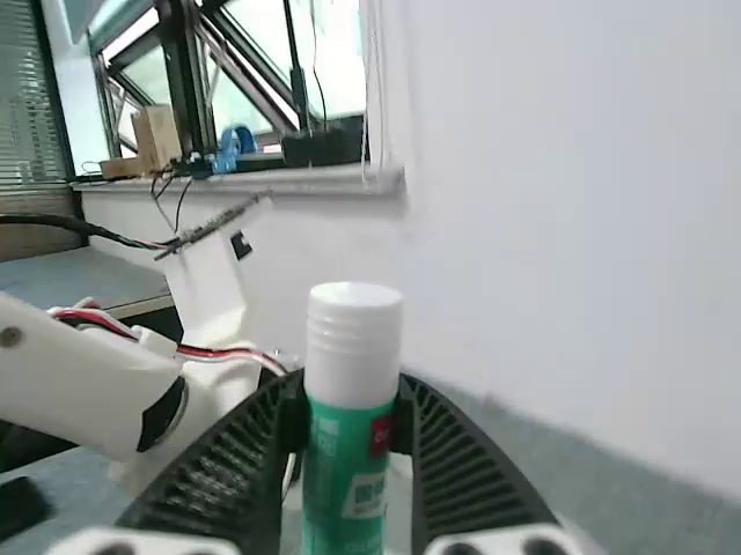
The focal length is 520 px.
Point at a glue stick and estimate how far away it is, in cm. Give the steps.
Position in the image: (350, 383)
Opposite edges: (308, 417), (391, 420)
Span in the image = √((391 − 308)² + (420 − 417)²) = 83 px
Actual span ≈ 1.9 cm
Distance = focal length × actual span ÷ span in the image = 520 × 1.9 ÷ 83 = 11.9 cm
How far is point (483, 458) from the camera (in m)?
0.096
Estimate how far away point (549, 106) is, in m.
0.479
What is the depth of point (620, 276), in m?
0.481
